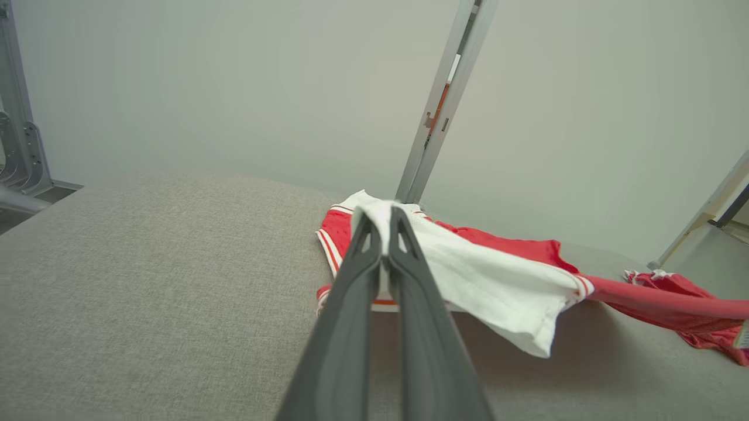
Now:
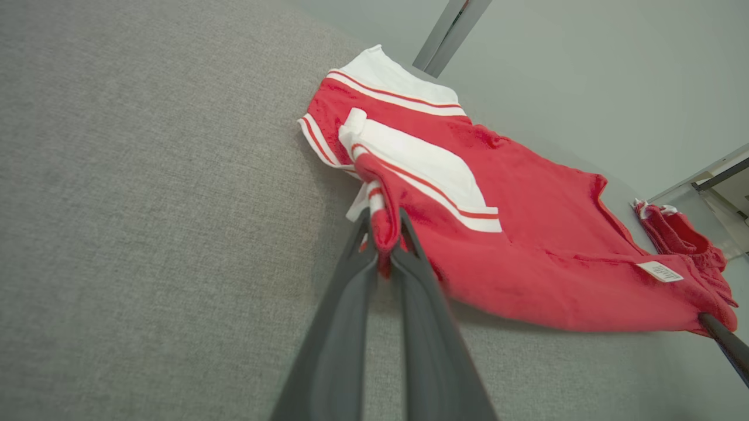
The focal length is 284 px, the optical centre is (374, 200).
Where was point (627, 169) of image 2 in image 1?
[623, 234]
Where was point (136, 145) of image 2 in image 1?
[188, 338]
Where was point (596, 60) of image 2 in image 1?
[546, 156]
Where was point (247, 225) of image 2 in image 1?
[271, 388]
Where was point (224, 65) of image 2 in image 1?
[245, 255]
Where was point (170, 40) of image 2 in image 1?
[206, 246]
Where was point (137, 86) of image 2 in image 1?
[186, 290]
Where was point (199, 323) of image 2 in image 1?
out of view
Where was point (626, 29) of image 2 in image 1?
[560, 129]
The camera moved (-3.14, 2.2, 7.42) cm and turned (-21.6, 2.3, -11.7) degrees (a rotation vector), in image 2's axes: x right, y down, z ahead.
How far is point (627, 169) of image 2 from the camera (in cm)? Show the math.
Same point in image 1: (623, 234)
Lens distortion: too large to triangulate
Depth by eye ~ 92.6 cm
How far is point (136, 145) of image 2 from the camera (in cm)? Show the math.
Same point in image 1: (188, 338)
Lens distortion: too large to triangulate
Depth by eye ~ 15.8 cm
